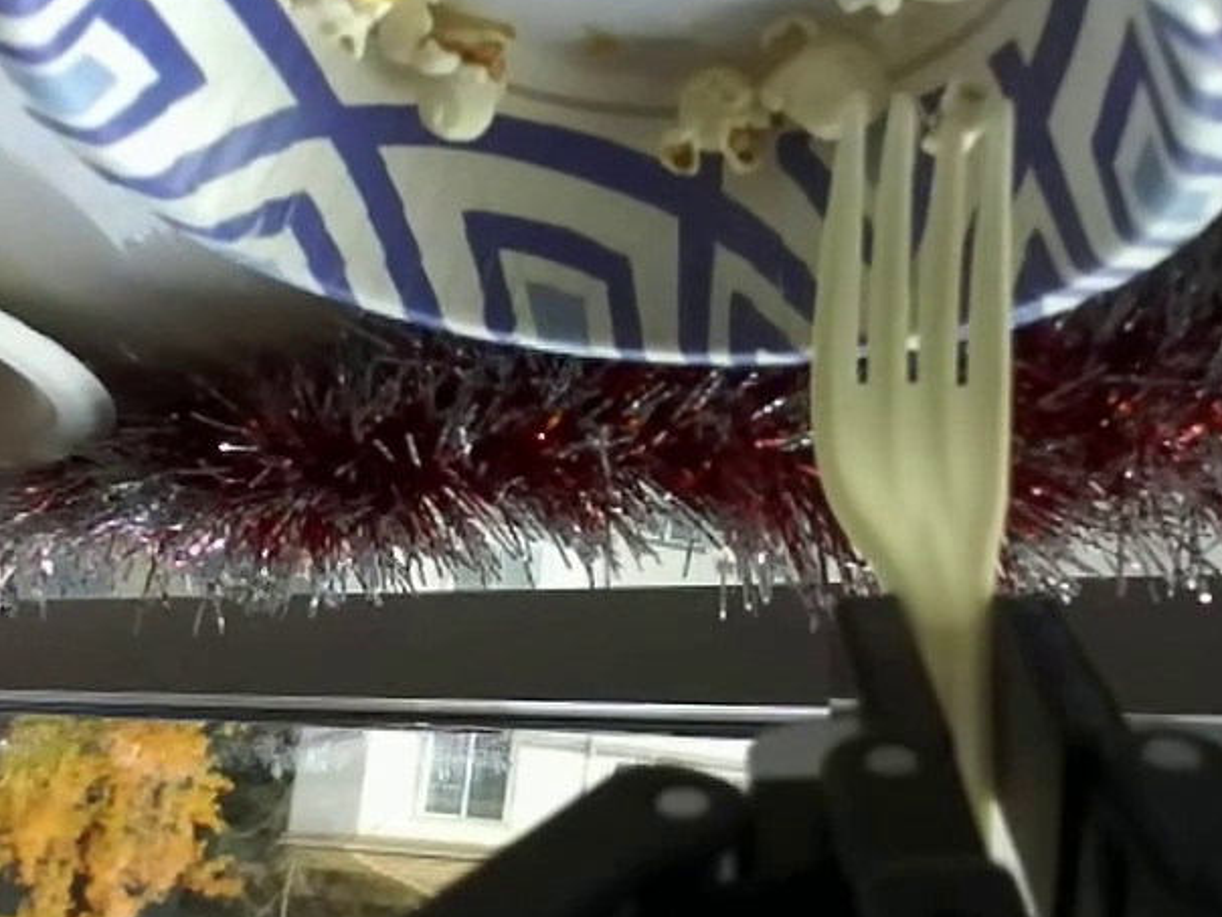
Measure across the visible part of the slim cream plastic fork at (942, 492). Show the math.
True span ≈ 2.0 cm
Opposite edges: (826, 496), (1008, 491)
Span in pixels = √((1008 - 826)² + (496 - 491)²) = 182 px
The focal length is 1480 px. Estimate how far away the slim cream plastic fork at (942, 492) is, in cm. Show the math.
Distance from the camera = focal length × true span / span in pixels = 1480 × 2.0 / 182 = 16.3 cm
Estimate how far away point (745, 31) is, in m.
0.211
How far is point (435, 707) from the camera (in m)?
0.600
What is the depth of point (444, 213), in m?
0.228
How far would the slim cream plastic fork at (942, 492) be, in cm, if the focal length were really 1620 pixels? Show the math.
Distance from the camera = focal length × true span / span in pixels = 1620 × 2.0 / 182 = 17.8 cm
